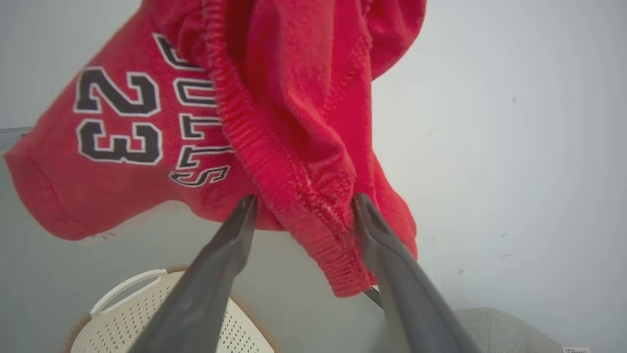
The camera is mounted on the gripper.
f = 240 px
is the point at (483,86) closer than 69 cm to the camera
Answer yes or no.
yes
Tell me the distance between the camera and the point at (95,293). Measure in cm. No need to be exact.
47
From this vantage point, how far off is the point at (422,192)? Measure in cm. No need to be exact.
53
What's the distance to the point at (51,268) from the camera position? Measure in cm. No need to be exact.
47
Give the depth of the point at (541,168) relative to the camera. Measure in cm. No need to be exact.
40
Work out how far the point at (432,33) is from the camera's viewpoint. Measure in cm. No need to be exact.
43
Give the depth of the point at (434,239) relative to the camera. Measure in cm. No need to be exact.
54
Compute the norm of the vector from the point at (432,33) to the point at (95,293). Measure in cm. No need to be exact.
85
